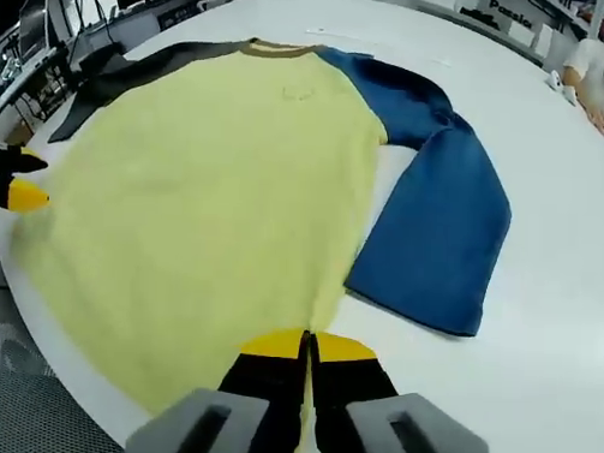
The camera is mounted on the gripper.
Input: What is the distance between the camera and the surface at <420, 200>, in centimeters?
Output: It's 16.5 cm away.
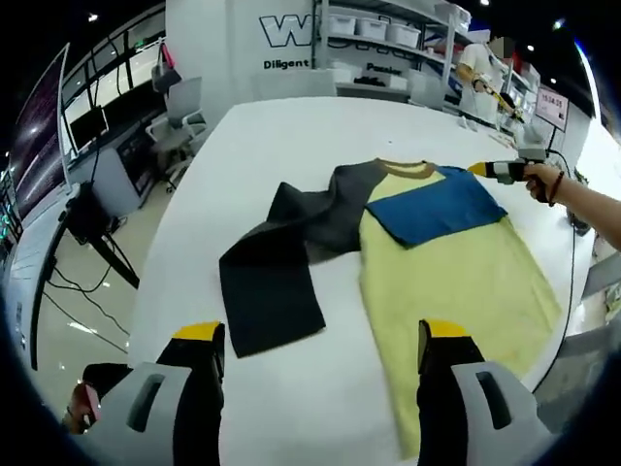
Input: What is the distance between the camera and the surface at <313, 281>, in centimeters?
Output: It's 21.0 cm away.
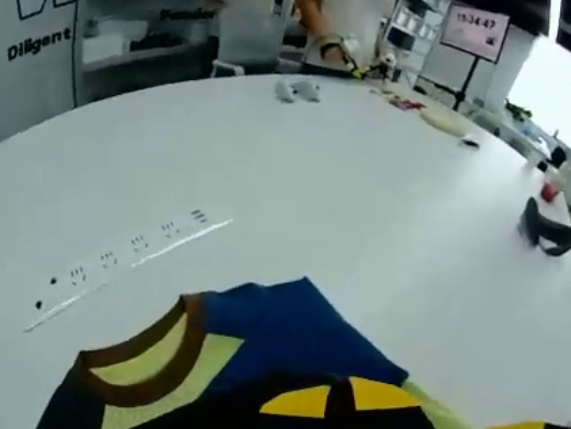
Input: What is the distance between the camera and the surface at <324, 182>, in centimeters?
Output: It's 45.7 cm away.
